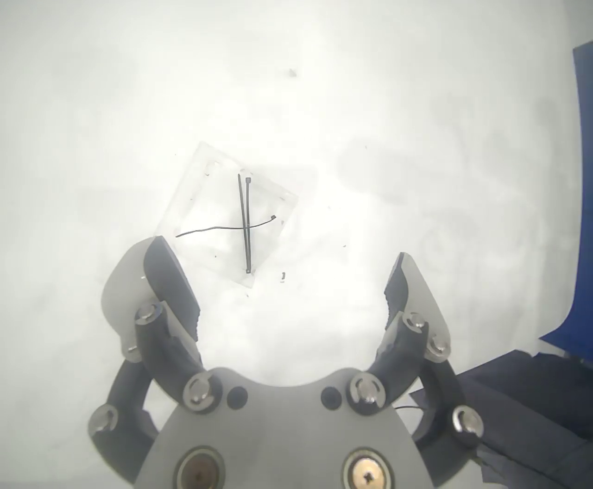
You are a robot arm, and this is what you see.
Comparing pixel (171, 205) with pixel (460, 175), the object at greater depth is pixel (460, 175).
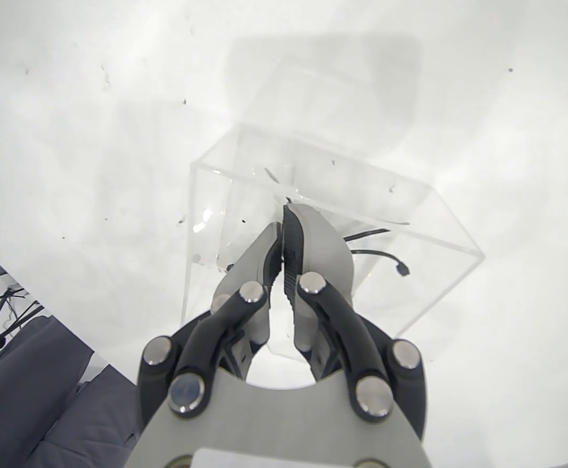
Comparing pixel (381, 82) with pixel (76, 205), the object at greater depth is pixel (76, 205).
